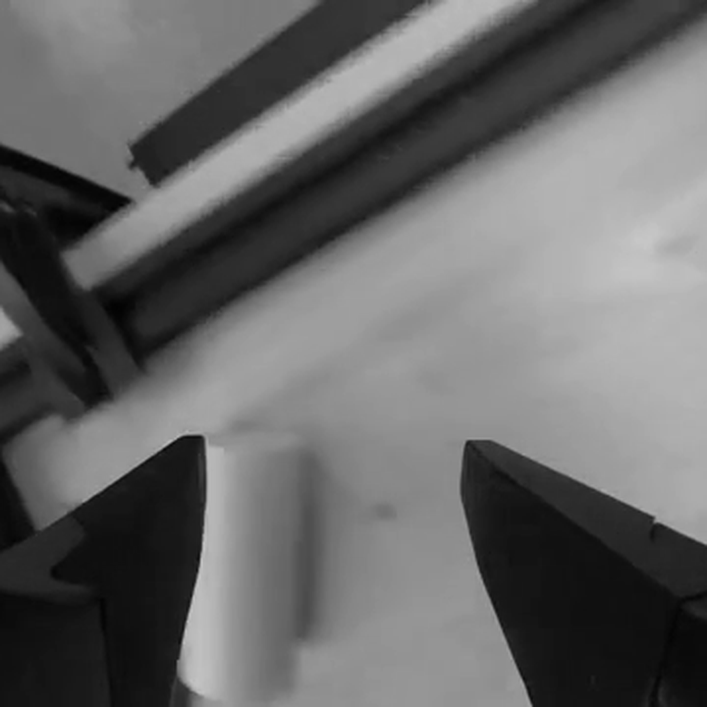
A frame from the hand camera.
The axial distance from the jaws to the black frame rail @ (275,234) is 5.6 cm.
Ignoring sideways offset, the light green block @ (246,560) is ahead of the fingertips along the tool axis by 2.9 cm.
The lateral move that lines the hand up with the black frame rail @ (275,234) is 0.7 cm to the left.
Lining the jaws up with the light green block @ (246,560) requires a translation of 1.4 cm to the left and 4.1 cm down.
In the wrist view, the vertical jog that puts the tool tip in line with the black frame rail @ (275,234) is 3.2 cm up.
